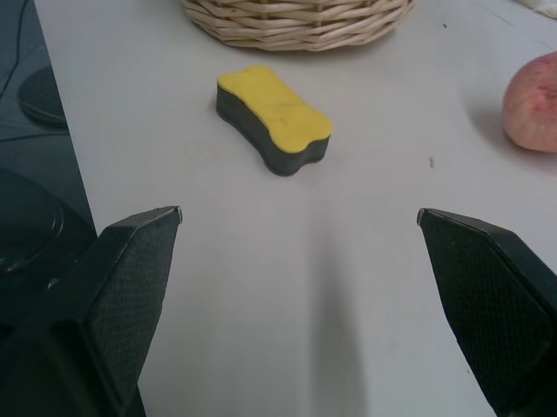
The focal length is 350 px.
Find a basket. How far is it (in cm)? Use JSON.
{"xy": [271, 25], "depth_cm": 22.3}
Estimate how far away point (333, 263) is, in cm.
16.1
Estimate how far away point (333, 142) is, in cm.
21.3
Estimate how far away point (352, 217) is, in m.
0.18
